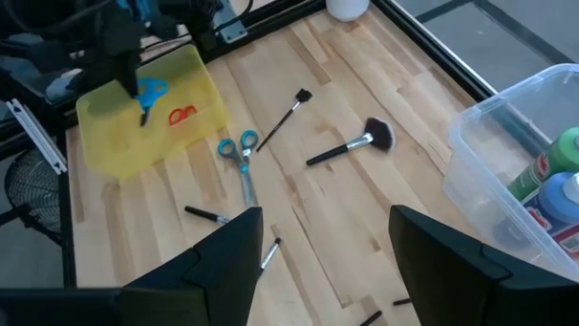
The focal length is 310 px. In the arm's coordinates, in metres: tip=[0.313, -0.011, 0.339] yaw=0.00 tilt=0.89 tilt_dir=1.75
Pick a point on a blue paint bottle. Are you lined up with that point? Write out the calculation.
Blue paint bottle: pixel (566, 204)
Spot straight below the gripper: (369, 312)
Offset right in the picture ≈ 0.199 m
Offset up in the picture ≈ 0.080 m
Picture right, in the arm's axes = (cos(yaw), sin(yaw)) = (cos(0.00), sin(0.00)) = (1.000, 0.000)
Picture up, in the arm's axes = (-sin(yaw), cos(yaw)) = (0.000, 1.000)
Move = offset right * picture right + offset up * picture up = 0.199 * (1.000, 0.000) + 0.080 * (0.000, 1.000) = (0.199, 0.080) m
Goal = tip + move = (0.313, -0.011) + (0.199, 0.080) = (0.512, 0.069) m
Length of the move = sqrt(0.199^2 + 0.080^2) = 0.214 m
Lined up (within 0.02 m)? 0.214 >= 0.02, so no
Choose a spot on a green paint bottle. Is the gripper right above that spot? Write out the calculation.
Green paint bottle: pixel (578, 152)
Spot straight below the gripper: (369, 312)
Offset right in the picture ≈ 0.231 m
Offset up in the picture ≈ 0.135 m
Picture right, in the arm's axes = (cos(yaw), sin(yaw)) = (cos(0.00), sin(0.00)) = (1.000, 0.000)
Picture up, in the arm's axes = (-sin(yaw), cos(yaw)) = (0.000, 1.000)
Move = offset right * picture right + offset up * picture up = 0.231 * (1.000, 0.000) + 0.135 * (0.000, 1.000) = (0.231, 0.135) m
Goal = tip + move = (0.313, -0.011) + (0.231, 0.135) = (0.544, 0.124) m
Length of the move = sqrt(0.231^2 + 0.135^2) = 0.268 m
Lined up (within 0.02 m)? 0.268 >= 0.02, so no
